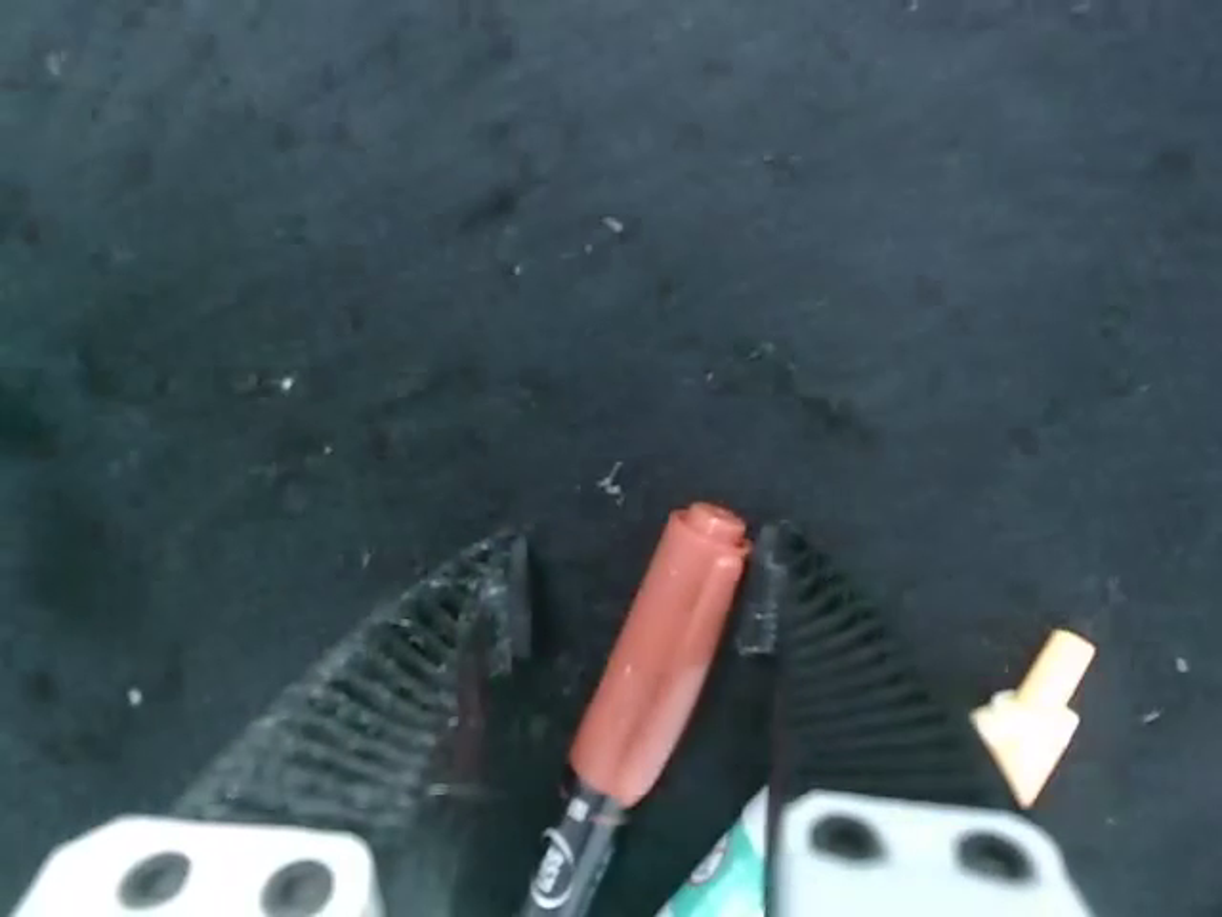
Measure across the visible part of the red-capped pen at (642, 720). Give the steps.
Real span ≈ 1.4 cm
Endpoints: (592, 698), (679, 737)
Span in pixels = √((679 - 592)² + (737 - 698)²) = 95 px
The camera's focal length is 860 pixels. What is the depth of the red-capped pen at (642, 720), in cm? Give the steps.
Depth = focal length × real span / span in pixels = 860 × 1.4 / 95 = 12.7 cm
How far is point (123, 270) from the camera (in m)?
0.114
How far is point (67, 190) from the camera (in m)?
0.111
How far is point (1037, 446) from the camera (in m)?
0.119
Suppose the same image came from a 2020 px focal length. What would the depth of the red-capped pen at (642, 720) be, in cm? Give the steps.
Depth = focal length × real span / span in pixels = 2020 × 1.4 / 95 = 29.8 cm
